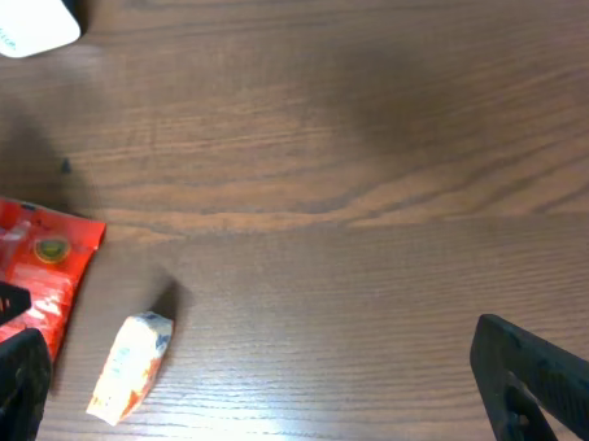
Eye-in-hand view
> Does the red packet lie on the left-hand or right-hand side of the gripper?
left
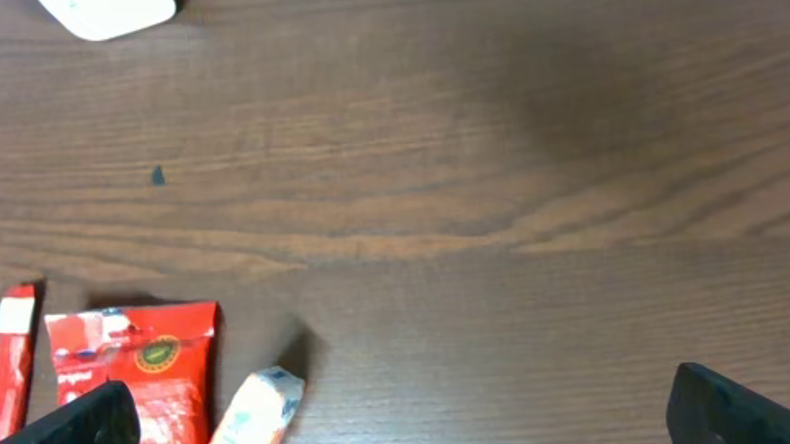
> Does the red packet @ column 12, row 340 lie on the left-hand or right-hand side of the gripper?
left
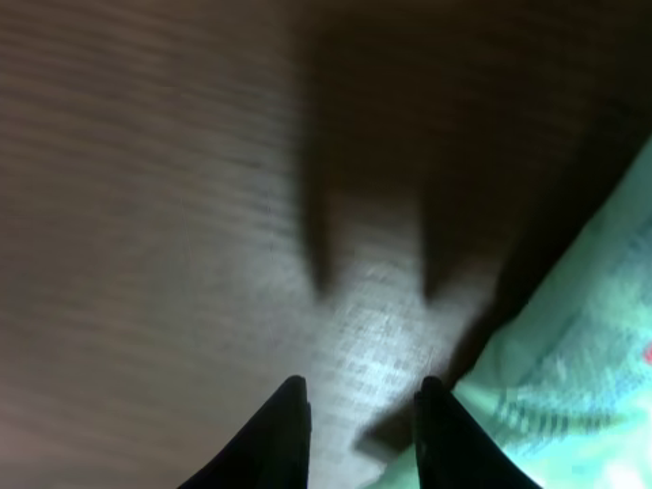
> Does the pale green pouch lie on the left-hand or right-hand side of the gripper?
right
